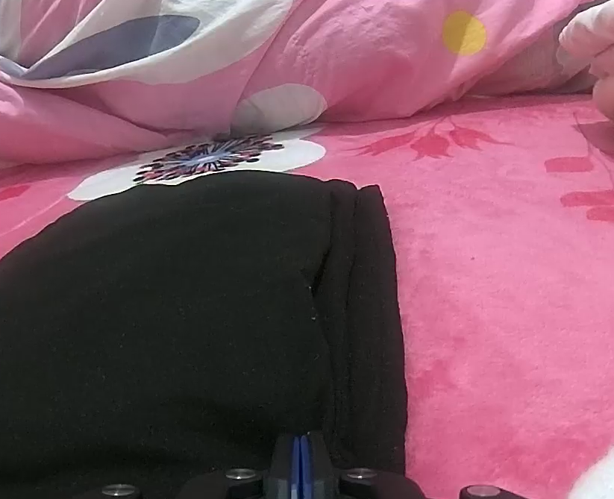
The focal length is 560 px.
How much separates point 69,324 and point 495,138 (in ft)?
1.400

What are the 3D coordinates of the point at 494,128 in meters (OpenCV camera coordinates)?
(0.185, -0.124, 0.526)

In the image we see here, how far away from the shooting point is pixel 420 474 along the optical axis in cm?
14.1

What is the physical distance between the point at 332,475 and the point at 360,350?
0.244 ft

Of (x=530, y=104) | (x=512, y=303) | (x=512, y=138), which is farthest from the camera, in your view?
(x=530, y=104)

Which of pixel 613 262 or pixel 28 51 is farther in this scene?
pixel 28 51

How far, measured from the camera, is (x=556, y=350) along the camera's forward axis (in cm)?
18.7

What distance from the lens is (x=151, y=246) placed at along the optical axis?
0.251 metres

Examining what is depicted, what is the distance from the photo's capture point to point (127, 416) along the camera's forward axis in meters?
0.148

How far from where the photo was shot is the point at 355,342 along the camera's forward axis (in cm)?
18.2

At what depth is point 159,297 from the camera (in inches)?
8.25

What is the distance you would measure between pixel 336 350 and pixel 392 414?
31 mm

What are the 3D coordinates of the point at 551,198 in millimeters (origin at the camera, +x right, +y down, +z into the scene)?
(162, -37, 345)

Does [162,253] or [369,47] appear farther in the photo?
[369,47]

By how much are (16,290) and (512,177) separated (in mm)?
334

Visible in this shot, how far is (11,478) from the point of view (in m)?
0.130

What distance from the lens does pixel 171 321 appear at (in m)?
0.194

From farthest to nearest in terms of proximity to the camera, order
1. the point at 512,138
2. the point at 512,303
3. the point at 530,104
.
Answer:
the point at 530,104
the point at 512,138
the point at 512,303

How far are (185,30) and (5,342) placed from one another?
1.315 feet

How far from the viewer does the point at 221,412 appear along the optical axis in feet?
0.490

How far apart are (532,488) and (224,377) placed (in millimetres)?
95

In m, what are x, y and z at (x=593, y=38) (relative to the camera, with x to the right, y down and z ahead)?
(0.247, -0.191, 0.416)

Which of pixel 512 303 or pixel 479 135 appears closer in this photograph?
pixel 512 303
